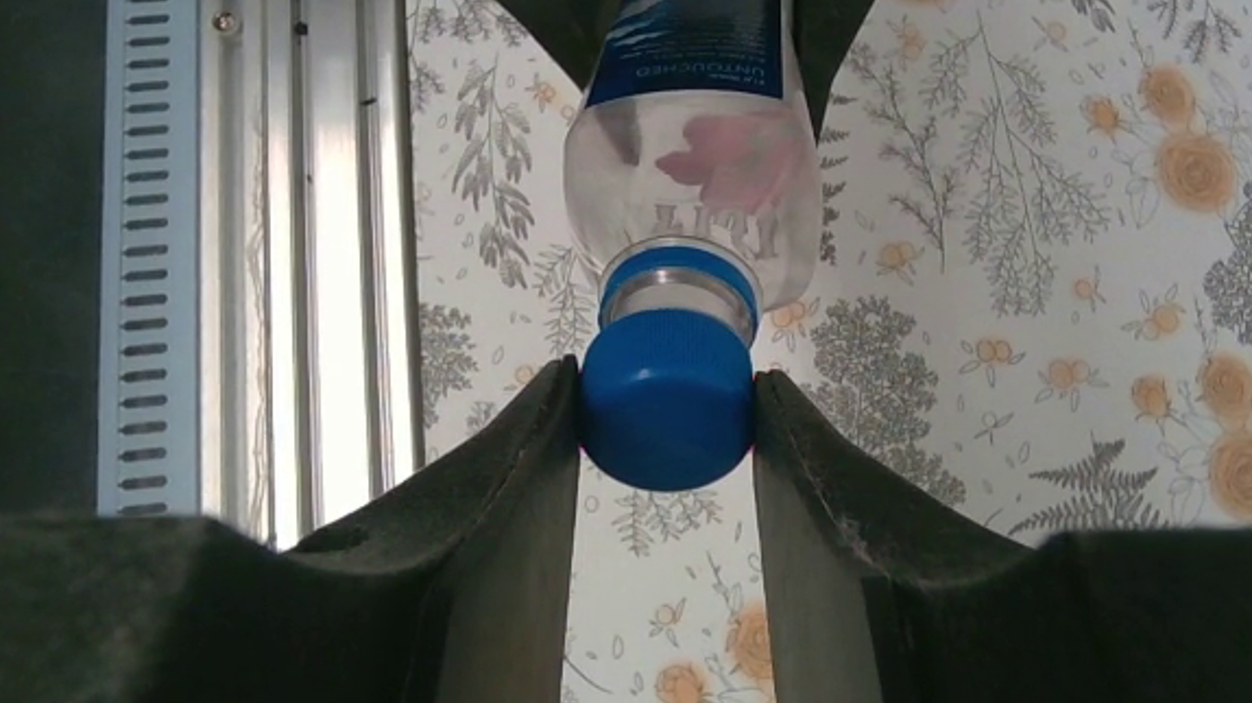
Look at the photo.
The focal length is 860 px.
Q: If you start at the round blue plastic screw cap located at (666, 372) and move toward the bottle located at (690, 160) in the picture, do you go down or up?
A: Up
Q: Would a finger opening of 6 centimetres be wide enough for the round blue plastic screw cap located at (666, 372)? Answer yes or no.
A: Yes
